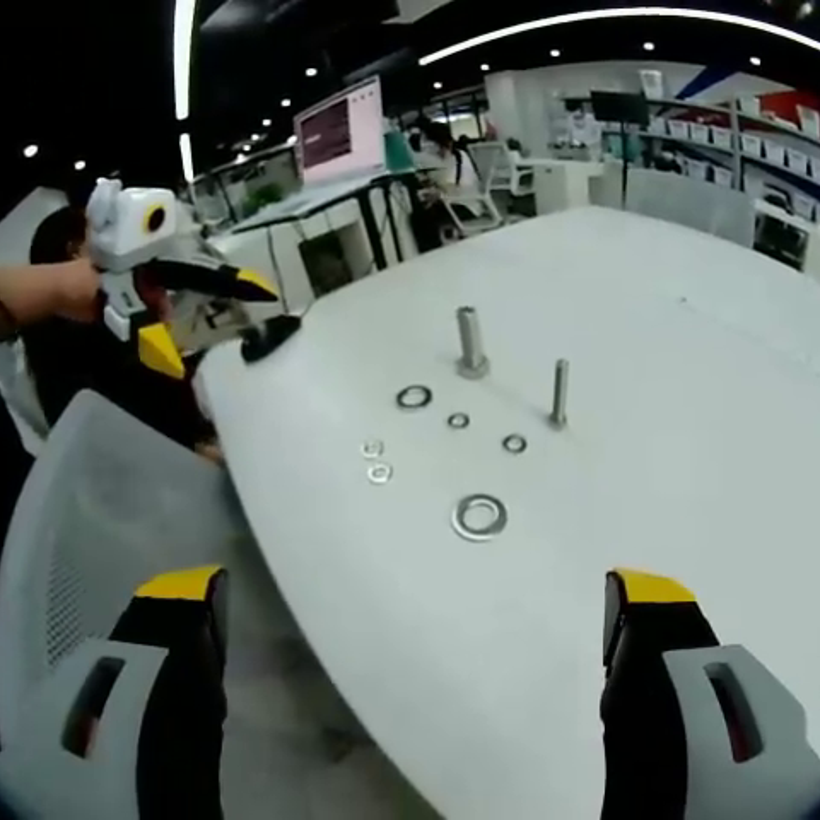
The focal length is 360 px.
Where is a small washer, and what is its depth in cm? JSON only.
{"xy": [475, 503], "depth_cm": 23.8}
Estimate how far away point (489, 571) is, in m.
0.199
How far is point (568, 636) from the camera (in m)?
0.155
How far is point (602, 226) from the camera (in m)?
0.689
